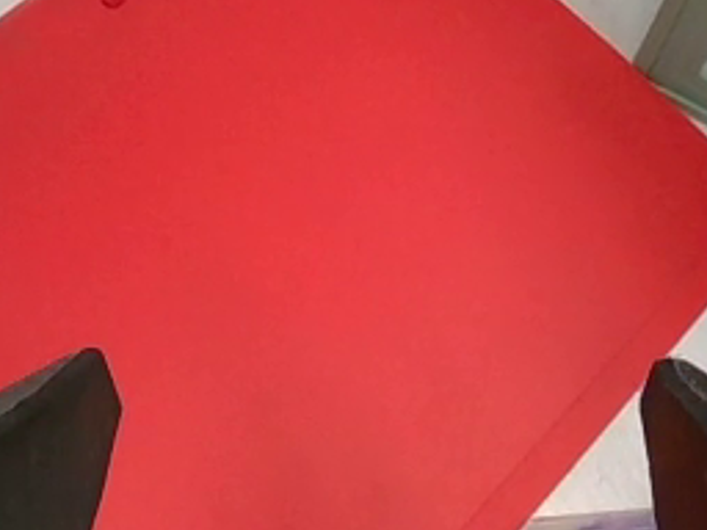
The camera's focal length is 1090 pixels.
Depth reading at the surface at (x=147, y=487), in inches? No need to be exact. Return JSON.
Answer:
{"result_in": 13}
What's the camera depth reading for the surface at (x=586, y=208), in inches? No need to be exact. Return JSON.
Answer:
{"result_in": 14}
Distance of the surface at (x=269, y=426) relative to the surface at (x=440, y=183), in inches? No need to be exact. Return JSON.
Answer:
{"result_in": 4}
